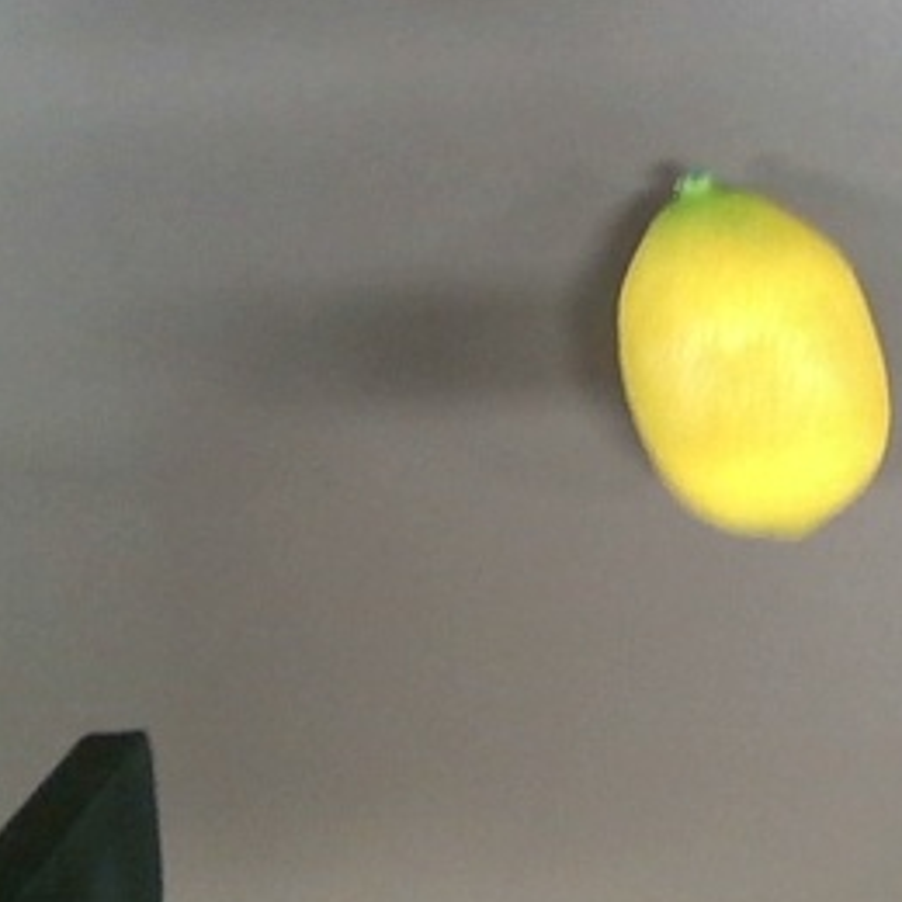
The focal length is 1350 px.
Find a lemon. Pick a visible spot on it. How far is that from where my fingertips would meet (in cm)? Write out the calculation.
Where the fingertips would meet: at (555, 744), depth: about 16.4 cm
Lemon: at (754, 372), depth: about 29.4 cm
Ahead = object depth - fingertip depth = 29.4 - 16.4 = 13.0 cm
Right of the fingertips: about 3.5 cm
Down from the fingertips: about -3.4 cm
Straight-line distance = sqrt(ahead^2 + right^2 + down^2) = sqrt(13.0^2 + 3.5^2 + (-3.4)^2) = 13.9 cm
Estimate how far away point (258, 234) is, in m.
0.34
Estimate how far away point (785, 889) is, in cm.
38.3
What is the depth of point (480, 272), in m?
0.34
